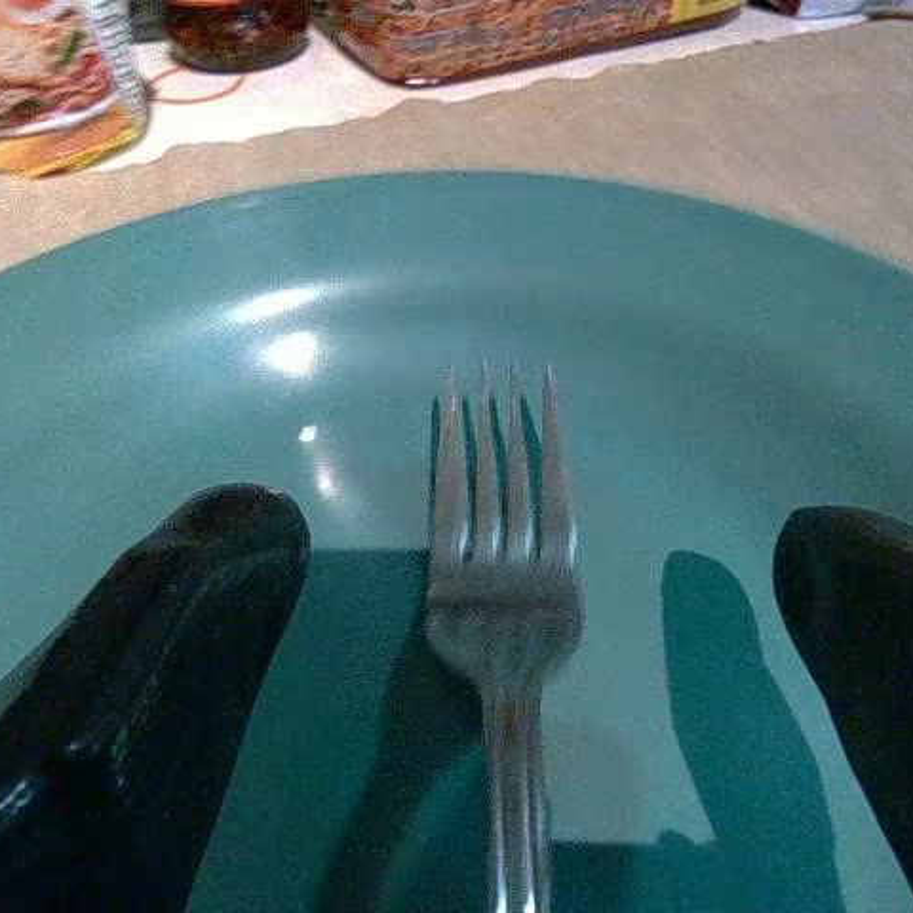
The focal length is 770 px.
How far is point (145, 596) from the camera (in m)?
0.071
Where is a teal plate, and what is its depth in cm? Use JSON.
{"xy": [752, 324], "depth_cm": 14.2}
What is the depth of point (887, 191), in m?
0.227
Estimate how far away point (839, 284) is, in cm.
14.0
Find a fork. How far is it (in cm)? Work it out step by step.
Pixel: (501, 569)
Endpoints: (427, 640), (579, 640)
Size in the image = 579 - 427 = 152 px
Physical size ≈ 2.3 cm
Distance = focal length × physical size / size in the image = 770 × 2.3 / 152 = 11.7 cm
